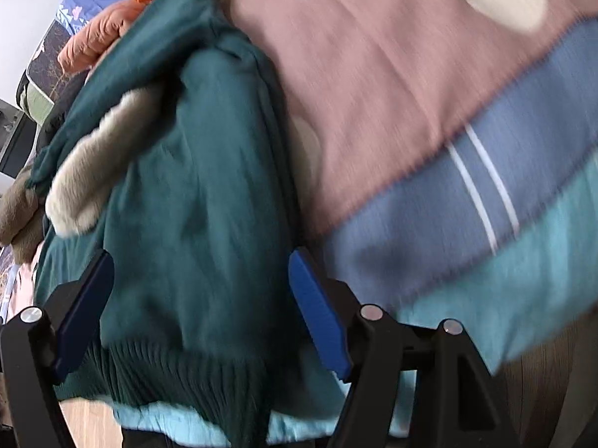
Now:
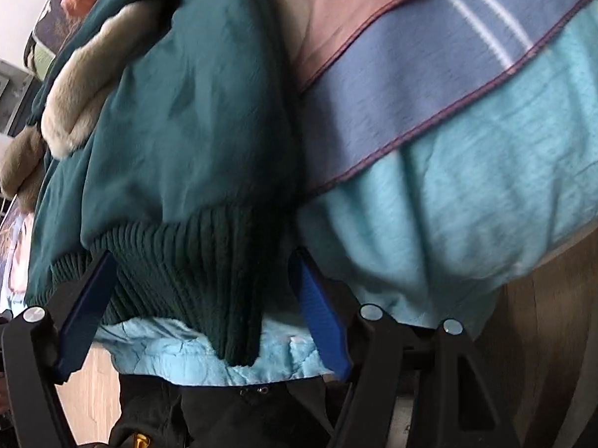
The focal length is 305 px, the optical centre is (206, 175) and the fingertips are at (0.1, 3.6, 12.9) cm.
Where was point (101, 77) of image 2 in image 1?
[106, 171]
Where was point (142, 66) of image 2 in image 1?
[149, 165]
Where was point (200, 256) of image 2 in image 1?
[222, 386]
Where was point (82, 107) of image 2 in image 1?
[87, 197]
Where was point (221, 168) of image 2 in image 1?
[239, 325]
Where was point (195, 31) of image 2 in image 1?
[205, 151]
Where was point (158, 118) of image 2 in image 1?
[169, 232]
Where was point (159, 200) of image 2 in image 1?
[177, 323]
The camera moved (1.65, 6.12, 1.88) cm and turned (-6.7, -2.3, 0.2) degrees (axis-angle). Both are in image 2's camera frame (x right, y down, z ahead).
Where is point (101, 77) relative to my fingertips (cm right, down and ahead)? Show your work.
Same point in image 1: (106, 171)
Lens distortion: too large to triangulate
Depth by eye ≈ 29.0 cm
Right of the camera ≈ -10.8 cm
Down from the camera ≈ -10.1 cm
From the fingertips = (right, down, depth) − fingertips = (-10.8, -10.1, 29.0) − (0.1, 3.6, 12.9) = (-10.9, -13.7, 16.1) cm
Between the fingers? no
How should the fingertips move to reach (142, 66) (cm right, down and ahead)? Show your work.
Same point in image 1: (149, 165)
Lens distortion: too large to triangulate
Depth by eye ≈ 27.2 cm
Right of the camera ≈ -6.0 cm
Down from the camera ≈ -10.4 cm
From the fingertips = (right, down, depth) − fingertips = (-6.0, -10.4, 27.2) − (0.1, 3.6, 12.9) = (-6.1, -14.0, 14.3) cm
Between the fingers? no
